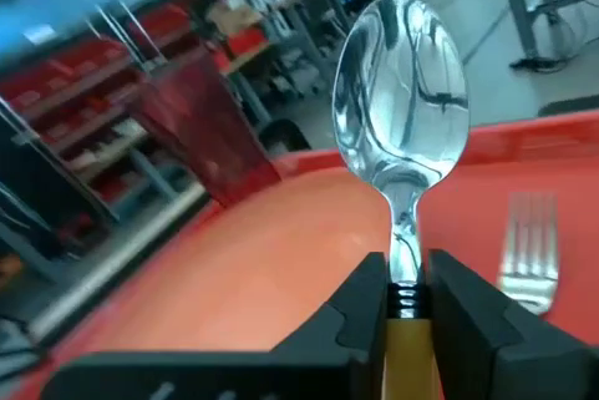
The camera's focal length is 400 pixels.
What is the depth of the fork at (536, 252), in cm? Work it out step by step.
Physical span ≈ 2.9 cm
Opposite edges: (502, 248), (560, 256)
Span in pixels = √((560 - 502)² + (256 - 248)²) = 59 px
Distance = focal length · physical span / span in pixels = 400 · 2.9 / 59 = 19.7 cm
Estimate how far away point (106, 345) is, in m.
0.275
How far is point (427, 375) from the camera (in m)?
0.090
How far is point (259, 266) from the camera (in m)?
0.318
